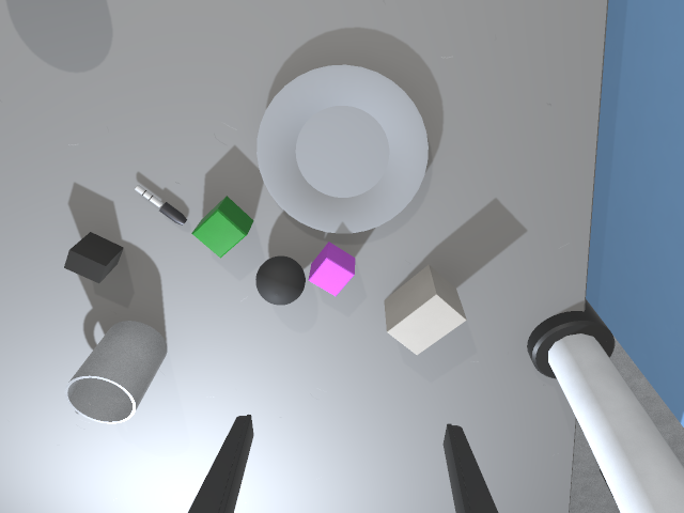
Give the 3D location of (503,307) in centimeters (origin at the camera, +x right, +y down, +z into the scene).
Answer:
(18.2, 5.7, 48.1)

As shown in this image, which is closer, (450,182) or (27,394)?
(450,182)

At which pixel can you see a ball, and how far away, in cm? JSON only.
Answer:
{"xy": [280, 280], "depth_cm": 41.7}

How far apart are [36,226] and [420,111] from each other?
0.407 m

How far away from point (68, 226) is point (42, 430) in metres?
0.366

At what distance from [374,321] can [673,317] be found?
65.4 centimetres

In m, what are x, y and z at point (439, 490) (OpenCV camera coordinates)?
(0.152, 0.362, 0.663)

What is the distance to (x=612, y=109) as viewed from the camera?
2.887 feet

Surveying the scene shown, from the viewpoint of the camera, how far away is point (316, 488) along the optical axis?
0.673 meters

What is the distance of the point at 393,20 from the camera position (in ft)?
1.120

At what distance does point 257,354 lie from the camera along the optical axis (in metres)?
0.531

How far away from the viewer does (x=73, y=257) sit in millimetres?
421

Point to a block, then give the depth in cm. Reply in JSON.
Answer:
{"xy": [331, 269], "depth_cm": 42.4}

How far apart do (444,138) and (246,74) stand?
18.2cm

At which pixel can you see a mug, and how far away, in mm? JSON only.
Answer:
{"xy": [121, 366], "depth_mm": 455}

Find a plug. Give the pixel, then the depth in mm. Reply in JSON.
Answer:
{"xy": [164, 207], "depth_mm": 421}

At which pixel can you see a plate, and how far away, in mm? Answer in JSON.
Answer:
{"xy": [342, 149], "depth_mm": 392}

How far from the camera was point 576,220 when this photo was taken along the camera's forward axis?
0.424 meters

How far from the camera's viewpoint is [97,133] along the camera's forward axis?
1.300 ft

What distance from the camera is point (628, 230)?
90.0 centimetres

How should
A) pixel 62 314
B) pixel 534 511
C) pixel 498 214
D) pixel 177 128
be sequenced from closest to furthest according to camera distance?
pixel 177 128, pixel 498 214, pixel 62 314, pixel 534 511
